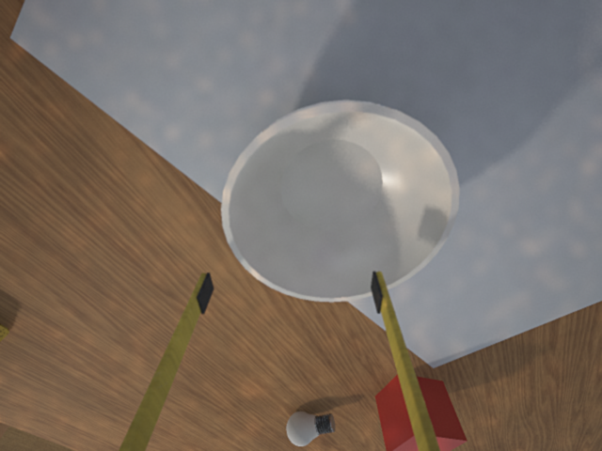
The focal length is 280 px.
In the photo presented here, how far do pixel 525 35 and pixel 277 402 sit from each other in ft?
1.125

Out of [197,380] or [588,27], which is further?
[197,380]

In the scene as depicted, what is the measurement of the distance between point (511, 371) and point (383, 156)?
0.876ft

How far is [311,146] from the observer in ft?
0.446

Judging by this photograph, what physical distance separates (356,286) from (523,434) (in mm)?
394

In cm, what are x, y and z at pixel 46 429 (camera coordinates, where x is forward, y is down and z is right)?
(33.6, 24.3, -30.2)

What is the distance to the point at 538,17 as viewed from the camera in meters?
0.111

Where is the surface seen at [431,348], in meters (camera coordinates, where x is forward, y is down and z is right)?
(0.243, 0.105, 0.112)

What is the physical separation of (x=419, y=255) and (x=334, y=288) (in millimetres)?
47

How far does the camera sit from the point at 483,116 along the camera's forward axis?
0.133 meters

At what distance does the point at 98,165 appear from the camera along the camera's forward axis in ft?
0.478

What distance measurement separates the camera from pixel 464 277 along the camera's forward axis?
19.4cm

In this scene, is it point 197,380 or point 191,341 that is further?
point 197,380

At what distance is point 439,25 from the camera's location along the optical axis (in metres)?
0.112

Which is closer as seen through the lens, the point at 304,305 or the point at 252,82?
the point at 252,82

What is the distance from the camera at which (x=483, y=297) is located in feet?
0.674

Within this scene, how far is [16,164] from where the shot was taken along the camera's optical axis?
14.5 centimetres

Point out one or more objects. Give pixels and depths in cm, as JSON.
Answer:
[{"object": "bowl", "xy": [340, 200], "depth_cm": 15.3}, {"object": "cube", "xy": [400, 419], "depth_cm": 24.9}, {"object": "bulb", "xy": [308, 427], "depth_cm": 29.0}]
